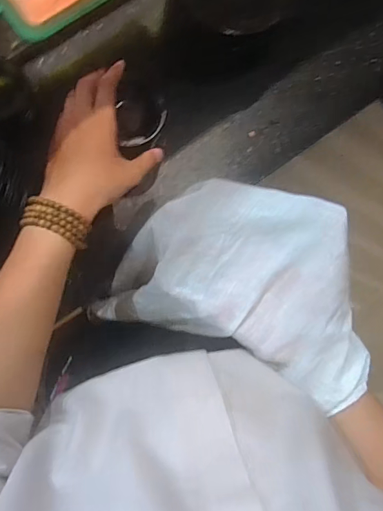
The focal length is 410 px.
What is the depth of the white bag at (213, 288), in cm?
40.0
